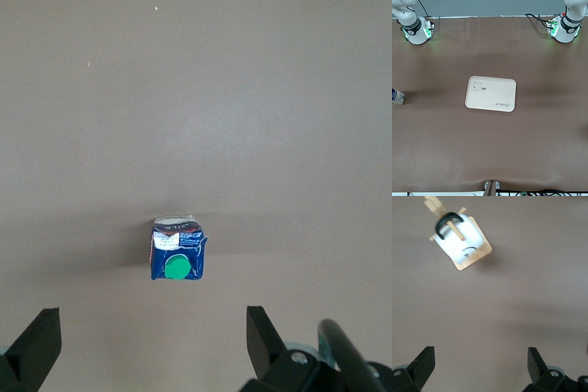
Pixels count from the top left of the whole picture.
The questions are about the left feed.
How far ahead along the tool axis is the milk @ (178,258) from the TCP?
A: 459 mm
B: 237 mm
B
Please say whether the milk @ (178,258) lies to the right of the robot's hand.
A: No
B: Yes
B
